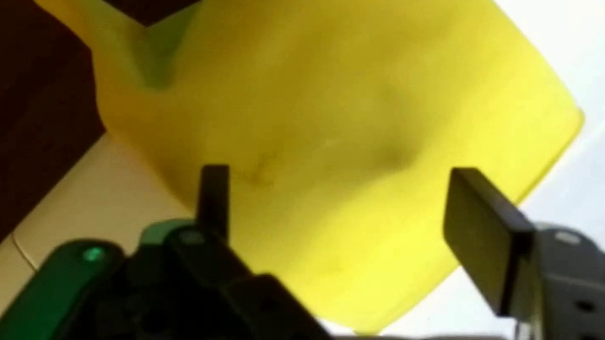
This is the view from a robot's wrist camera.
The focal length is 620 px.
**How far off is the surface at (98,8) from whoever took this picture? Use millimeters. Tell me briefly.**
The distance from the camera to the surface at (98,8) is 205 mm.

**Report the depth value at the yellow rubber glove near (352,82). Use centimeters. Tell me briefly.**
The yellow rubber glove near (352,82) is at a depth of 17.7 cm.

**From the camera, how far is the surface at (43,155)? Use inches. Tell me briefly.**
Relative to the camera, the surface at (43,155) sits at a depth of 43.1 in.

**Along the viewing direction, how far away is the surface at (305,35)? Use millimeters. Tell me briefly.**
The range from the camera to the surface at (305,35) is 174 mm.

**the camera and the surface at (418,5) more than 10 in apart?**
No

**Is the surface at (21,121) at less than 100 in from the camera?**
Yes

